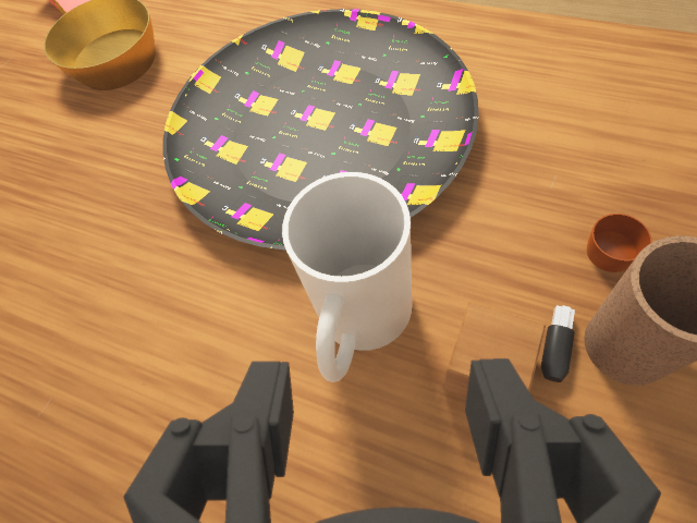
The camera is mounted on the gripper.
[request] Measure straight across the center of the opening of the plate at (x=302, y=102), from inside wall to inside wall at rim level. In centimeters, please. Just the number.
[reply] 26.5
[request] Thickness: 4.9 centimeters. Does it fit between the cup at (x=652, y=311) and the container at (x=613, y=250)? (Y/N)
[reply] N
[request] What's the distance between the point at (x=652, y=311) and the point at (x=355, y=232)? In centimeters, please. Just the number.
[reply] 17.4
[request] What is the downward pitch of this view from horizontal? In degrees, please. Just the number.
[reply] 61
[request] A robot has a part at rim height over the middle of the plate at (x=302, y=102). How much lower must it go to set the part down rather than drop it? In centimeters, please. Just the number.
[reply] 2.1
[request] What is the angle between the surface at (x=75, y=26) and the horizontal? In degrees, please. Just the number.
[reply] 74
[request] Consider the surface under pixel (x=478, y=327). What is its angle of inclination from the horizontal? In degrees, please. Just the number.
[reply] 0
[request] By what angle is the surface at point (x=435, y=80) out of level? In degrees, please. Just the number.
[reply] 20
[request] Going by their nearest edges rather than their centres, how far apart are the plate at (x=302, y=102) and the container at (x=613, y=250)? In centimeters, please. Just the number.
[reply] 10.2
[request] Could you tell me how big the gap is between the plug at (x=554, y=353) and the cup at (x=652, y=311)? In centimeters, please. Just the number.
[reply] 0.8
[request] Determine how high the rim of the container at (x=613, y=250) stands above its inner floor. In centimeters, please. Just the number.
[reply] 1.9
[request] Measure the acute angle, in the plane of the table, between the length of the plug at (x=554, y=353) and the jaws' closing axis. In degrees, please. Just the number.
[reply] 71
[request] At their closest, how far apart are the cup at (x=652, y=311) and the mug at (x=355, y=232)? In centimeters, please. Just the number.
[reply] 11.2
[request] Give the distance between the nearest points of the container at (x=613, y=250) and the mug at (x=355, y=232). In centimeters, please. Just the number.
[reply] 12.8
